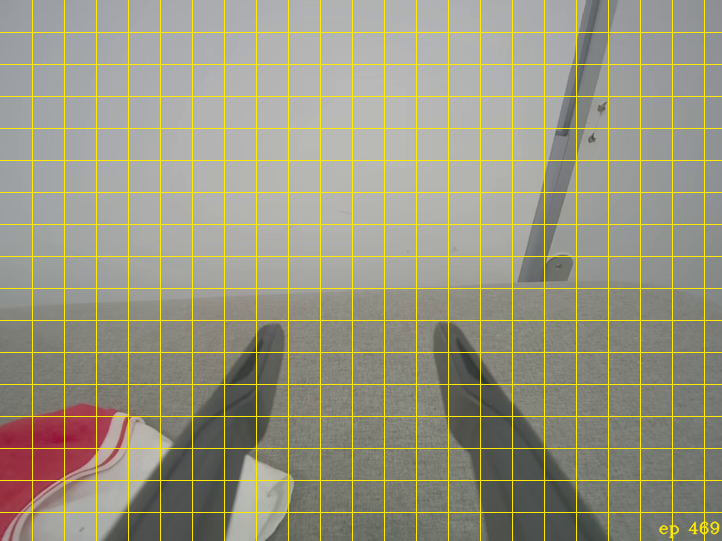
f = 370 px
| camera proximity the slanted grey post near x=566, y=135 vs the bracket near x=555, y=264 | slanted grey post |
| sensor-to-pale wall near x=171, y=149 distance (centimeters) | 42.4 |
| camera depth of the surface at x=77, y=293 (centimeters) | 51.5 |
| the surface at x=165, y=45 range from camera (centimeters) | 36.8 |
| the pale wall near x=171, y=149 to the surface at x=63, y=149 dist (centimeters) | 12.6 |
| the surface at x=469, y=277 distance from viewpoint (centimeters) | 54.8 |
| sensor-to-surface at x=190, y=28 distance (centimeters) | 36.2 |
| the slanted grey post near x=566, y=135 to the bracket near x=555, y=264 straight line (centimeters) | 21.0 |
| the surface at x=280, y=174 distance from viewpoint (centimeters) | 44.9 |
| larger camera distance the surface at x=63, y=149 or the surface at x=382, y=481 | surface at x=63, y=149 |
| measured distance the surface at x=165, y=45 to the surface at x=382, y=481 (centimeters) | 44.1 |
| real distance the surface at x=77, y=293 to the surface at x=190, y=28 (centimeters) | 39.5 |
